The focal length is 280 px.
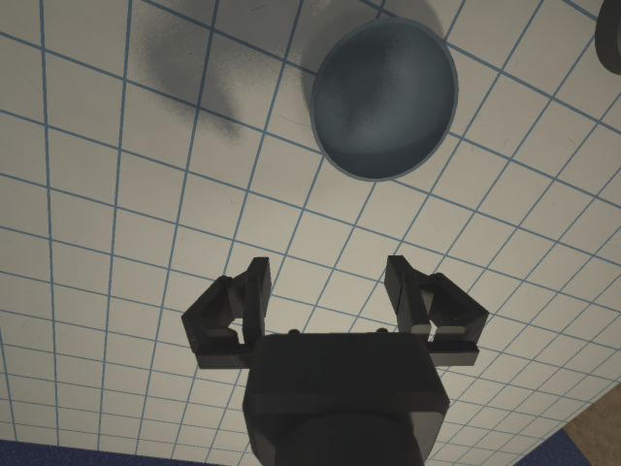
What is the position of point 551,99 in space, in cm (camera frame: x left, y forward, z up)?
(-20.4, 23.6, 11.3)

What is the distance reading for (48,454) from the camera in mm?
1558

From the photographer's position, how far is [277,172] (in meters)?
0.251

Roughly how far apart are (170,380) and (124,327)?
0.101 metres

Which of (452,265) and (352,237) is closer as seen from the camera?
(352,237)

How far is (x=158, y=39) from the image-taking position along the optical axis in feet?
0.661

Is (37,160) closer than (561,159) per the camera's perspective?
Yes

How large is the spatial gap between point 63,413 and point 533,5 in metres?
0.681

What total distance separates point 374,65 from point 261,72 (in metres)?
0.086

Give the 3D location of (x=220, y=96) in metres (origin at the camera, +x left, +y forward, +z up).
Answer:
(0.071, 0.221, 0.108)

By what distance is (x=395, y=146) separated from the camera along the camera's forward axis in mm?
239

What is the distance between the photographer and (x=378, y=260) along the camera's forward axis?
30.1 cm

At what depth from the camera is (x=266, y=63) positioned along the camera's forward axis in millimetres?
212

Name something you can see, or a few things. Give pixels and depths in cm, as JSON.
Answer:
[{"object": "bowl", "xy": [383, 99], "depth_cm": 22.5}]

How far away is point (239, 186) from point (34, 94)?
0.164 metres

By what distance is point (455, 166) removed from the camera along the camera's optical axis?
25.8cm

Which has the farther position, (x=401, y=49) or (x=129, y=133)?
(x=129, y=133)

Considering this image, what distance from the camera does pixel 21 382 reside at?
355 mm
